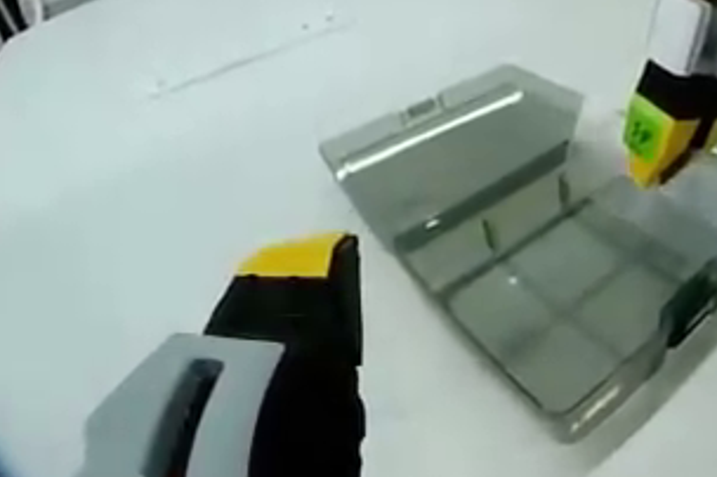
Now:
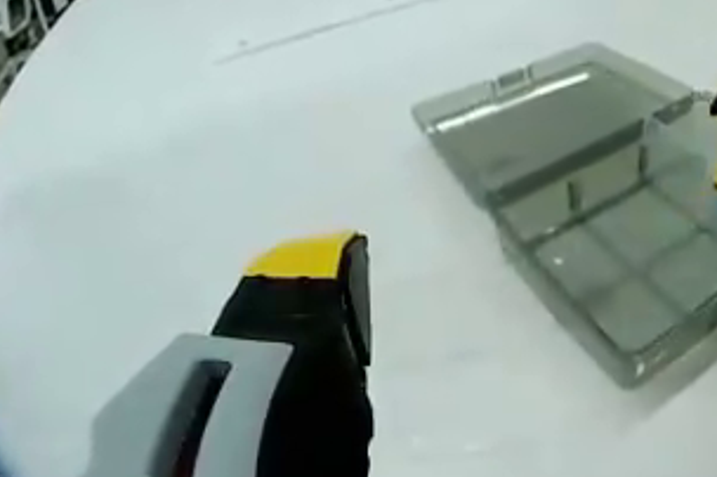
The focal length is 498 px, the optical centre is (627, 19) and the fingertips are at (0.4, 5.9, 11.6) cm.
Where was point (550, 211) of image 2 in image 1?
[466, 253]
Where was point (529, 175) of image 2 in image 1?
[442, 214]
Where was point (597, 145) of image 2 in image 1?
[516, 174]
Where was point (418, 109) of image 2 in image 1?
[325, 148]
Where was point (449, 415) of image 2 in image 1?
out of view
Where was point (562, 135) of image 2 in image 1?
[477, 167]
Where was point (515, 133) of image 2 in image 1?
[427, 168]
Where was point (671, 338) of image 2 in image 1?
[605, 390]
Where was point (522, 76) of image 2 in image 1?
[433, 105]
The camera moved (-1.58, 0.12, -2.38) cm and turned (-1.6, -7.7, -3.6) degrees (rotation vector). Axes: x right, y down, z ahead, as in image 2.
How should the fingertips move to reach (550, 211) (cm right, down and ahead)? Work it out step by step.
In image 1: (466, 253)
Lens distortion: too large to triangulate
Estimated depth ~ 26.1 cm
Right of the camera ~ -4.3 cm
Down from the camera ~ 10.7 cm
Offset = (right, down, depth) - fingertips = (-4.3, 10.7, 26.1) - (0.4, 5.9, 11.6) = (-4.7, 4.8, 14.5) cm
Is that point where the fingertips would close? no
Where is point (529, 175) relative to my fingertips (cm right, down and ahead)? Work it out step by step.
In image 1: (442, 214)
Lens distortion: too large to triangulate
Estimated depth ~ 25.0 cm
Right of the camera ~ -5.2 cm
Down from the camera ~ 8.2 cm
Offset = (right, down, depth) - fingertips = (-5.2, 8.2, 25.0) - (0.4, 5.9, 11.6) = (-5.6, 2.3, 13.4) cm
Is that point where the fingertips would close? no
